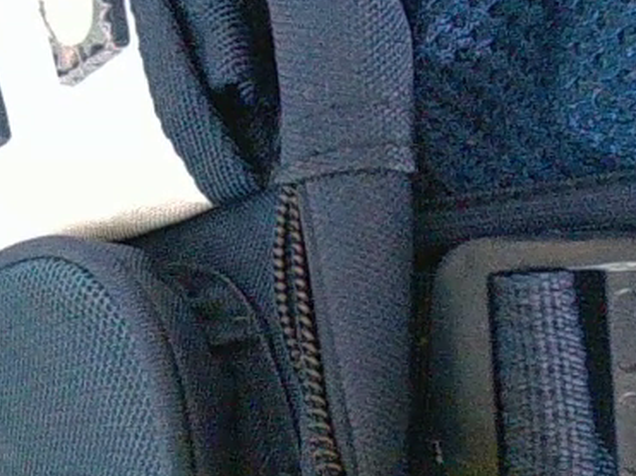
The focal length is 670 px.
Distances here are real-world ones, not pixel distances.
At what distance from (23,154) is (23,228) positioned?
1.8 cm

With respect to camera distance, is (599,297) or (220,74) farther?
(220,74)

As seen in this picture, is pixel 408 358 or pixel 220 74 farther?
pixel 220 74

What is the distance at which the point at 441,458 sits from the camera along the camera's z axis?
9.0 centimetres

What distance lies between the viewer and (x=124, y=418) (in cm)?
12.5

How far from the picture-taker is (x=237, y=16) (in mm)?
114

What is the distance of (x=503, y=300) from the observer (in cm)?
8.6

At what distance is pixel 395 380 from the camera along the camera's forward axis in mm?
87

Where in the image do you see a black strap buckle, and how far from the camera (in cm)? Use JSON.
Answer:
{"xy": [618, 372], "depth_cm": 8.1}

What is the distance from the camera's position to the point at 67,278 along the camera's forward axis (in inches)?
5.27

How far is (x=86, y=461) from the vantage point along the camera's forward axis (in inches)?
5.35

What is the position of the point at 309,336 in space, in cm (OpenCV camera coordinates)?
(-0.1, 1.3, 8.7)

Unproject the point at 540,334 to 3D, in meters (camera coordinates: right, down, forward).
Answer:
(0.029, 0.012, 0.084)

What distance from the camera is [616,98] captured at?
8.5 centimetres

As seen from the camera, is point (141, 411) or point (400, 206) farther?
point (141, 411)

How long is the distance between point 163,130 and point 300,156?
0.04m

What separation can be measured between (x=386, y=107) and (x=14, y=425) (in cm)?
12.0
